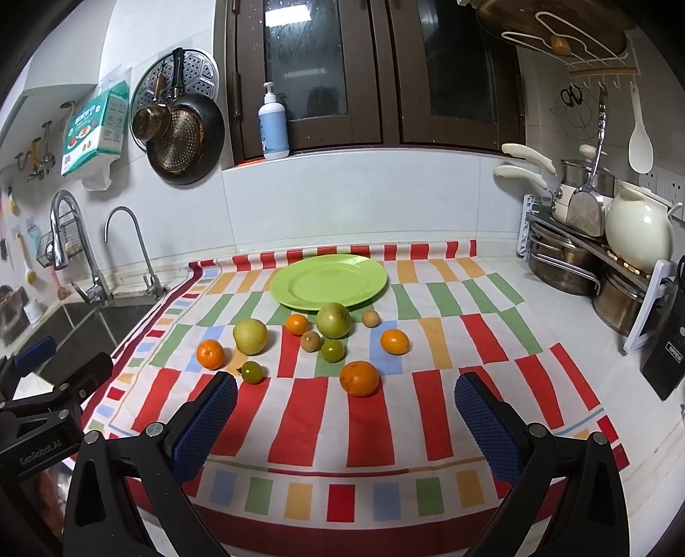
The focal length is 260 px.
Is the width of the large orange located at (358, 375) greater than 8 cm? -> No
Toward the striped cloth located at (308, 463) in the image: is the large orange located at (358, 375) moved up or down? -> down
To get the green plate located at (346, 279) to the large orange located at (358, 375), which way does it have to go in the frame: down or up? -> down
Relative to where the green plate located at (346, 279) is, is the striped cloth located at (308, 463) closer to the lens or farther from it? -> closer
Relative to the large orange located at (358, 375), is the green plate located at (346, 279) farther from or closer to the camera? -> farther
